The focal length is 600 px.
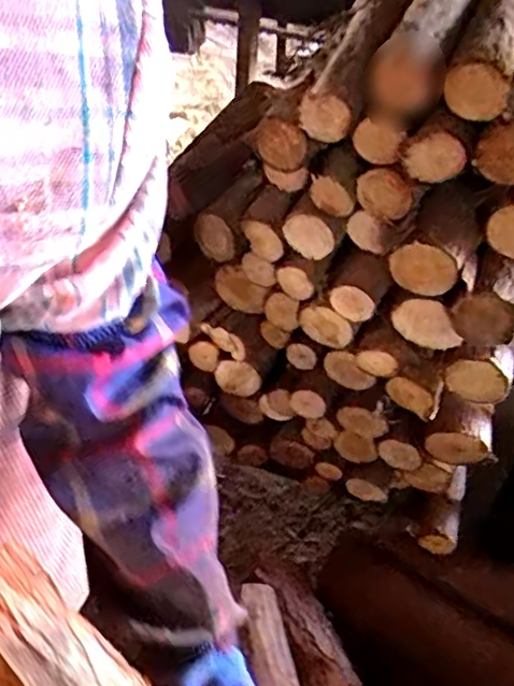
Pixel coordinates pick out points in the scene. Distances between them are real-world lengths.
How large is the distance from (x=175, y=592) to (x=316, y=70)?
25.83 inches

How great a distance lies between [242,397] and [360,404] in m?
0.27

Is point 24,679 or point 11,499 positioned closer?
point 24,679

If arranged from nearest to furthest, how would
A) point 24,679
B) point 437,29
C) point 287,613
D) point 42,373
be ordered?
point 24,679 < point 42,373 < point 437,29 < point 287,613

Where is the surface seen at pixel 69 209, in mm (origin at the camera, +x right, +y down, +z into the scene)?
(-65, -47, 208)

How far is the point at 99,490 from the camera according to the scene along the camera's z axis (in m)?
0.37

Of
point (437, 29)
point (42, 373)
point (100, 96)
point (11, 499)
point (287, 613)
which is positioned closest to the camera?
point (100, 96)

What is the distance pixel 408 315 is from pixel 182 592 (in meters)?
0.52

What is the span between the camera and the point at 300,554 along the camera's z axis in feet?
4.21

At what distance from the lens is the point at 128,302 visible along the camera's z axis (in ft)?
1.08

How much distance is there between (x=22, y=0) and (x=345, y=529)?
1.21 m

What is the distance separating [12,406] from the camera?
0.58m

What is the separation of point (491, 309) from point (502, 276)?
49 mm

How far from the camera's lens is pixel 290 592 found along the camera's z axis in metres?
1.01

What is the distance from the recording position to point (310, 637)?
944mm

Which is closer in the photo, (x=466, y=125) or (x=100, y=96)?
(x=100, y=96)

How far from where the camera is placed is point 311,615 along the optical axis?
3.224 feet

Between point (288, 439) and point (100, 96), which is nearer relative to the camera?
point (100, 96)

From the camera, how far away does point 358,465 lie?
102.8cm

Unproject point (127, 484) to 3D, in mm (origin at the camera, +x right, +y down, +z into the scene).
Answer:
(-82, 89, 379)

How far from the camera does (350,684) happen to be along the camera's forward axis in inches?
35.07

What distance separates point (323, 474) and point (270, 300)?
1.101 ft

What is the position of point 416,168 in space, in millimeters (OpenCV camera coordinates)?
(179, -196, 680)
